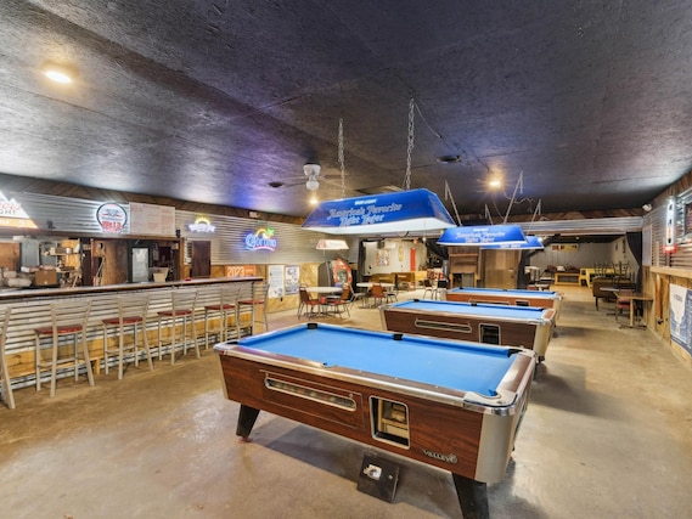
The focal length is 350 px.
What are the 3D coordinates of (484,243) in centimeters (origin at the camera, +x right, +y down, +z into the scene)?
(245, -28, 597)

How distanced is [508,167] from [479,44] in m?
3.22

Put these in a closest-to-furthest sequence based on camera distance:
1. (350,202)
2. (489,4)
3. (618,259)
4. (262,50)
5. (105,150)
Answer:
(489,4)
(262,50)
(350,202)
(105,150)
(618,259)

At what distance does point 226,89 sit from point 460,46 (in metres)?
1.70

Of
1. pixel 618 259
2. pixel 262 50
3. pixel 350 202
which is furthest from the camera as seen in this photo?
pixel 618 259

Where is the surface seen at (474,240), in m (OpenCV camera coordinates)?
(2.30, -0.35, 6.06)

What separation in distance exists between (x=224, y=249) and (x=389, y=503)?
761cm

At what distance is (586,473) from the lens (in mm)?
2453

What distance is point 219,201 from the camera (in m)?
8.01

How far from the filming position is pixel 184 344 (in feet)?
19.0

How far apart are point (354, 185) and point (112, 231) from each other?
467cm

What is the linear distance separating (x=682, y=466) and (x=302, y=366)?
9.73 ft

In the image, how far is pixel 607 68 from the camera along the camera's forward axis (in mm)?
2212

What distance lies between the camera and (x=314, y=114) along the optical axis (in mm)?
3091

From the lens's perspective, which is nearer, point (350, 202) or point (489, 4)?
point (489, 4)

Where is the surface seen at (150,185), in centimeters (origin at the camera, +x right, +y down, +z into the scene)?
(-344, -131, 624)

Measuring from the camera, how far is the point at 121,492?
7.88ft

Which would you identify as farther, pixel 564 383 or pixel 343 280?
pixel 343 280

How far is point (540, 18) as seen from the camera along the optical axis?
177 centimetres

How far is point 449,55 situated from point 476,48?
160 millimetres

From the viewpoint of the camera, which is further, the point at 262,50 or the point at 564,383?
the point at 564,383

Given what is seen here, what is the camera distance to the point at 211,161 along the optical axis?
15.4 ft

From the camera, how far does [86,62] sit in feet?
7.60
